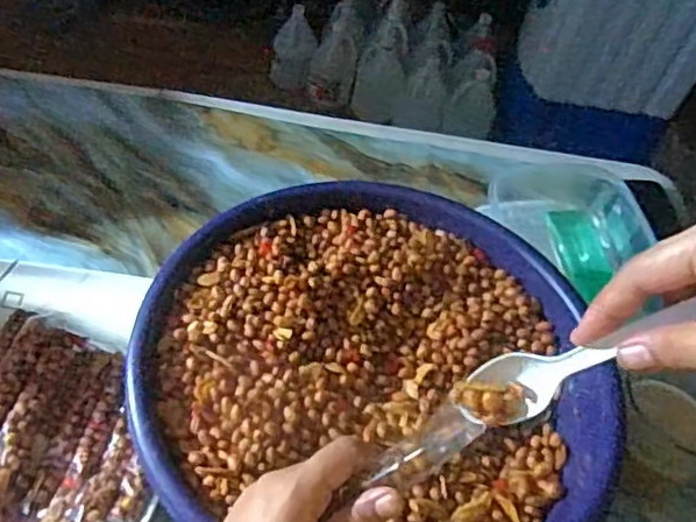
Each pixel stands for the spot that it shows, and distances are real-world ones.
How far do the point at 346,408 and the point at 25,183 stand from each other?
43.1cm

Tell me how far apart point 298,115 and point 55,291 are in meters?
0.34

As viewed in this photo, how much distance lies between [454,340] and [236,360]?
6.84 inches

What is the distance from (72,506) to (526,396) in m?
0.32

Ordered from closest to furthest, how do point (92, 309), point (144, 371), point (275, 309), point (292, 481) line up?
point (292, 481)
point (144, 371)
point (275, 309)
point (92, 309)

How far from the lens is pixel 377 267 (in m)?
0.56

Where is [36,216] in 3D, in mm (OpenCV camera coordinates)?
(-320, -46, 653)

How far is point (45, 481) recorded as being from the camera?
1.545ft

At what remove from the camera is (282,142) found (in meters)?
0.74

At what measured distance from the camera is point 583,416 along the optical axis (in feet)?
1.67

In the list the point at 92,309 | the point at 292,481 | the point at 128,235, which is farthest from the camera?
the point at 128,235

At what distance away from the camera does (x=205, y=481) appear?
422 millimetres

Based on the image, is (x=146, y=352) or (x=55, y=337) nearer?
(x=146, y=352)

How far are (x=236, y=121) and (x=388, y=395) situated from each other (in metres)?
0.39

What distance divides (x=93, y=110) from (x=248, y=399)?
17.33 inches

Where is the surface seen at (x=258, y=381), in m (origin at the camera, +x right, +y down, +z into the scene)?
(-0.065, 0.086, 0.475)

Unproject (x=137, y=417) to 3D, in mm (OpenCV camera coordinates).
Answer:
(-141, 104, 437)

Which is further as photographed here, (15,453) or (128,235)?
(128,235)

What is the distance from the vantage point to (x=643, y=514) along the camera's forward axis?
1.718ft

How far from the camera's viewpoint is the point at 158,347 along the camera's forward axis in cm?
47.7

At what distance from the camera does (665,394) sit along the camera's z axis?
21.72 inches

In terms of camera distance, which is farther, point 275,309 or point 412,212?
point 412,212

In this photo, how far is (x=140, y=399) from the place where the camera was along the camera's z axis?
447 mm
